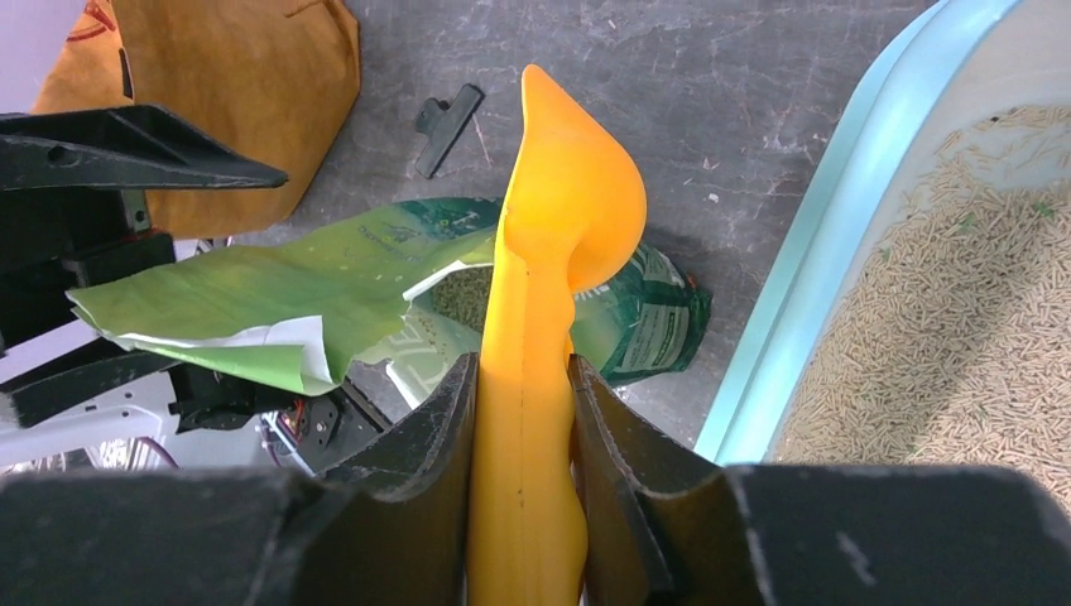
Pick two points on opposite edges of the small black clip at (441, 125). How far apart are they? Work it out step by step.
True size ≈ 4.8 cm
Opposite edges: (419, 112), (459, 137)
Apparent size = √((459 - 419)² + (137 - 112)²) = 47 px
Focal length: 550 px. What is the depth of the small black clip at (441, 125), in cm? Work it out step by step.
Distance from the camera = focal length × true size / apparent size = 550 × 4.8 / 47 = 56.2 cm
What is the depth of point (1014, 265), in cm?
29.3
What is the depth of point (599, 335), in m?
0.29
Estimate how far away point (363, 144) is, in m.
0.61
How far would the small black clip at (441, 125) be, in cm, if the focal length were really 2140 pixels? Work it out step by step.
Distance from the camera = focal length × true size / apparent size = 2140 × 4.8 / 47 = 218.6 cm
